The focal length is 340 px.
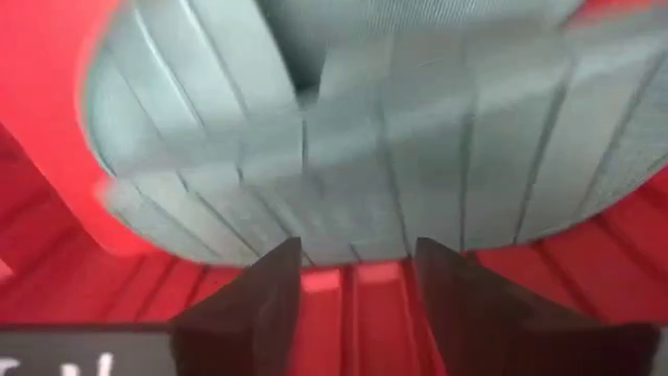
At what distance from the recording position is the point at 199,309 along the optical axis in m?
0.061

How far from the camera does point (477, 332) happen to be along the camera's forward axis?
7.1 centimetres

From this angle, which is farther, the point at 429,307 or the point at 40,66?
the point at 40,66

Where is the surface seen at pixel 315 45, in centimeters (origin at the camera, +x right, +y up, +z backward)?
(-0.7, 7.2, -16.9)

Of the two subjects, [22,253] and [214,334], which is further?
[22,253]

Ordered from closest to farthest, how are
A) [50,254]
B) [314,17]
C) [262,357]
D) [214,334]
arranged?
[214,334]
[262,357]
[314,17]
[50,254]

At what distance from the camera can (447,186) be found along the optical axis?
0.476 feet

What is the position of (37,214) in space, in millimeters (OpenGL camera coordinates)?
(-197, -17, -225)

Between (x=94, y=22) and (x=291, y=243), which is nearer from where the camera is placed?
(x=291, y=243)

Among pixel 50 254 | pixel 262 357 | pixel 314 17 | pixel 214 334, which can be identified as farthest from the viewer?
pixel 50 254

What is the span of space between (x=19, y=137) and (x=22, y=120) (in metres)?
0.014

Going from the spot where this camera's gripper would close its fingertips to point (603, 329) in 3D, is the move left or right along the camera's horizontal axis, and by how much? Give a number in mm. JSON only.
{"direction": "right", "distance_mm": 24}

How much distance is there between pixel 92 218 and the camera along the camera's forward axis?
25.2cm

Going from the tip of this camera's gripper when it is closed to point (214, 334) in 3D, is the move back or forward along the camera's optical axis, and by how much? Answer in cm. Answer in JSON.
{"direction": "back", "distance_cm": 6.7}

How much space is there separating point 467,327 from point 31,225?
0.269m

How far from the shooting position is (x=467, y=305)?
0.074 metres

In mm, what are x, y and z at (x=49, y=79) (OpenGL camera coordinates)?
(-168, 66, -200)

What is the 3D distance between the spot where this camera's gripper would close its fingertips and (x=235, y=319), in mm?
58

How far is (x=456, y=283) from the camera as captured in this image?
0.258 ft

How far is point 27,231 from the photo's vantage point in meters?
0.216

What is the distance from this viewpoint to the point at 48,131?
0.218 meters

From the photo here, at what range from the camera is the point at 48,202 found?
235 millimetres

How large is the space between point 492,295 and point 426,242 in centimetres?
3.3

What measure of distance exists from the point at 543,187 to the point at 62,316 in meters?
0.268

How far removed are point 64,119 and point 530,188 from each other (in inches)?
10.65

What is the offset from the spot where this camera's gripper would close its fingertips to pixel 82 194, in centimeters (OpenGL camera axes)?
(-19.0, 1.5, -13.3)

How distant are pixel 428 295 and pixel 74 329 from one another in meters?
0.082
